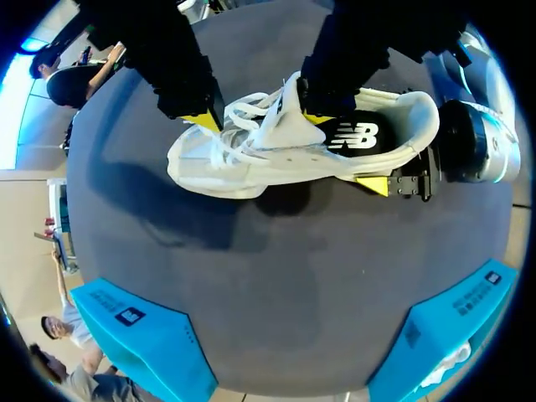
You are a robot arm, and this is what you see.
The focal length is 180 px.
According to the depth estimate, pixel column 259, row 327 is 229 mm from the camera.
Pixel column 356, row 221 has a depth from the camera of 195 mm.
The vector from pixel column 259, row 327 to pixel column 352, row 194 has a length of 246 mm.
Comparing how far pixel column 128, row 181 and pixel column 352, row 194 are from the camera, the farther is pixel column 128, row 181.
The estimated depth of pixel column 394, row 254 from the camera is 180 mm.
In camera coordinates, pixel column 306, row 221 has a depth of 210 mm.
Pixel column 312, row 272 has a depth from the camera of 209 mm.
